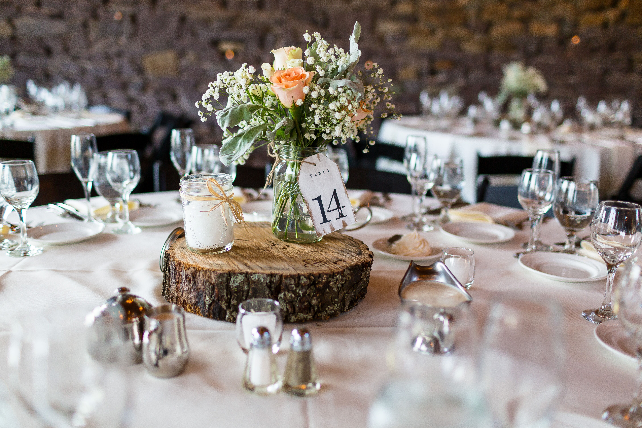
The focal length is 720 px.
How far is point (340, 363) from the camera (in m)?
1.008
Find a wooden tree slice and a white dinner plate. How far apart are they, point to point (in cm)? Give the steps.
Wooden tree slice: pixel (270, 274), depth ≈ 112.1 cm
White dinner plate: pixel (564, 267), depth ≈ 138.0 cm
Difference in the image plane ≈ 54.3 cm
Depth difference = 138.0 - 112.1 = 25.9 cm
Straight-line distance = √(difference in the image plane² + depth difference²) = √(54.3² + 25.9²) = 60.2 cm
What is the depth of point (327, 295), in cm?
113.7
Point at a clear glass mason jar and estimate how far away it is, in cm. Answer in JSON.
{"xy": [291, 197], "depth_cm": 125.1}
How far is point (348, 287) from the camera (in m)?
1.155
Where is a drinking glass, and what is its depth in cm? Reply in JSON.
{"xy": [85, 163], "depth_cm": 165.1}
